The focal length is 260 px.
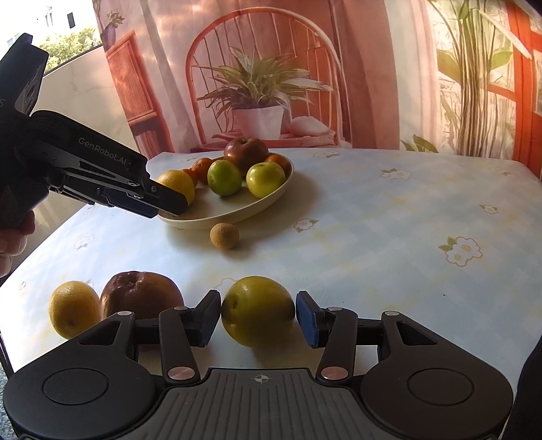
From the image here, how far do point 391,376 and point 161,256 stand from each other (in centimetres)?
26.9

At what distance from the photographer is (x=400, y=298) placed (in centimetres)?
16.9

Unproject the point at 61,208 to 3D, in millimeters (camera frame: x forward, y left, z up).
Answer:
(909, 954, 69)

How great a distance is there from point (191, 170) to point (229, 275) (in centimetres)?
21.4

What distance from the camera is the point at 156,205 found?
19.0 centimetres

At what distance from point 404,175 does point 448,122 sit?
0.26m

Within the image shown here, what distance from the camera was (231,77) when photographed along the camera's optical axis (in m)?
0.56

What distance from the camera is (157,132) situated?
755 mm

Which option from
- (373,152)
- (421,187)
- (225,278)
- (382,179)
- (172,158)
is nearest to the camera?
(225,278)

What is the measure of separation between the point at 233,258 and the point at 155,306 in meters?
0.10

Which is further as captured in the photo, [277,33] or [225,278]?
[277,33]

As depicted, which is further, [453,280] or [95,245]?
[95,245]

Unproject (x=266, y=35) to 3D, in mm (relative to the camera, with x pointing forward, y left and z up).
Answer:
(462, 4, 402)

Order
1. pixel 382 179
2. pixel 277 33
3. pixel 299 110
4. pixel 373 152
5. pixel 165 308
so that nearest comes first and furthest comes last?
pixel 165 308 → pixel 382 179 → pixel 373 152 → pixel 277 33 → pixel 299 110

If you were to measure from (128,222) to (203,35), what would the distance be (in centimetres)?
48.7

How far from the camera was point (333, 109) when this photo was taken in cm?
51.9

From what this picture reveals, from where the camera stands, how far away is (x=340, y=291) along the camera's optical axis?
0.618 feet

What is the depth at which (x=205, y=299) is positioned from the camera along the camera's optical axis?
0.395ft

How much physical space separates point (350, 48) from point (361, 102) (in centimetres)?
11.9

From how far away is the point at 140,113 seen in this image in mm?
729

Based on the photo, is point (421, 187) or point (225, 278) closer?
point (225, 278)

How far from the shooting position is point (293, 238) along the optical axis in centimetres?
25.6

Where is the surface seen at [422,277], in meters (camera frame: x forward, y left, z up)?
(0.179, -0.122, -0.044)
